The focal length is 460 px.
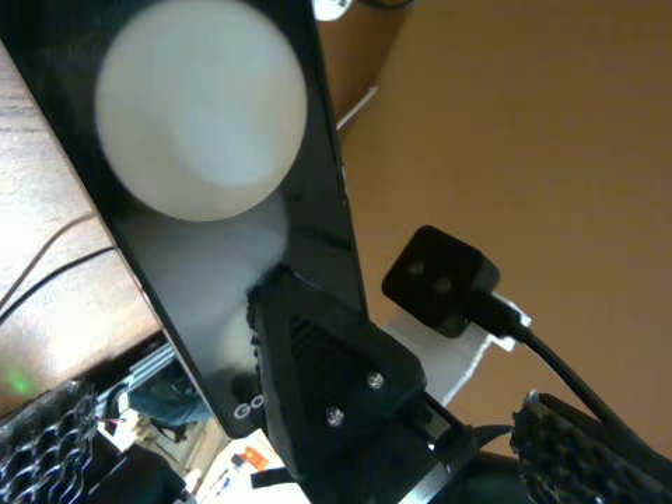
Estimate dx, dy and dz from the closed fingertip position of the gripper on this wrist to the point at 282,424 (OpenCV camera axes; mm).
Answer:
(-14, 27, 64)

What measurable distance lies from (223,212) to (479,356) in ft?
0.48

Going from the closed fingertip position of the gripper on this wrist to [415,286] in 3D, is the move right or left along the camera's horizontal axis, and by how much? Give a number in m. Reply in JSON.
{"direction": "right", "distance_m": 0.045}

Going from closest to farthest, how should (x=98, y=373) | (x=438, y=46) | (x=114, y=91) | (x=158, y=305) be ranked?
(x=114, y=91)
(x=158, y=305)
(x=98, y=373)
(x=438, y=46)

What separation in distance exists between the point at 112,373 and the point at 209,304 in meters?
0.46

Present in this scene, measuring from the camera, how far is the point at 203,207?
0.429ft

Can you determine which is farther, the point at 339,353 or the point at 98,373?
the point at 98,373

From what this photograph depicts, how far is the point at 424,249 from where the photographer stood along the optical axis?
23.3 centimetres

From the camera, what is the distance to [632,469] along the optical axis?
6.8cm

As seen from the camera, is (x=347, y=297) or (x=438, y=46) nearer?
(x=347, y=297)

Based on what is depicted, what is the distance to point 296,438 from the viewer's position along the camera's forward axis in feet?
0.53

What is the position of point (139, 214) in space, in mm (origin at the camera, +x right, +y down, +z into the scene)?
(-56, -11, 126)

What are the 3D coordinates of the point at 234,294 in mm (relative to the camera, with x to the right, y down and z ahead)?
(-36, 15, 158)

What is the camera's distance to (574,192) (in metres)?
0.70

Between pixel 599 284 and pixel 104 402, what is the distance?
28.13 inches

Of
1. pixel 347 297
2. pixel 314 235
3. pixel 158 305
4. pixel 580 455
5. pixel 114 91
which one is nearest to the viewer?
pixel 580 455

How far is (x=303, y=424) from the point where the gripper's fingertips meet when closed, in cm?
7.1

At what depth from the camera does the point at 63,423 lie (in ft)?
0.27

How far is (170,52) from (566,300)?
0.76 meters

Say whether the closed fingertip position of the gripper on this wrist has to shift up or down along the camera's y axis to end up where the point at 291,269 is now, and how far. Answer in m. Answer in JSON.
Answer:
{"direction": "up", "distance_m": 0.028}

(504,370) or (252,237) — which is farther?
(504,370)

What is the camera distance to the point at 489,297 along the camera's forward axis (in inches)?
8.48

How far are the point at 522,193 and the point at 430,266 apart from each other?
56.6 cm

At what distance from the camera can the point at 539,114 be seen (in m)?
0.69

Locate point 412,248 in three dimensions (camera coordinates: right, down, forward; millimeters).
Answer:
(39, -2, 237)

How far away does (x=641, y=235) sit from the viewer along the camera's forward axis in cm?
68.1

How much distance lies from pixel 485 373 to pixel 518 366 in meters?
0.06
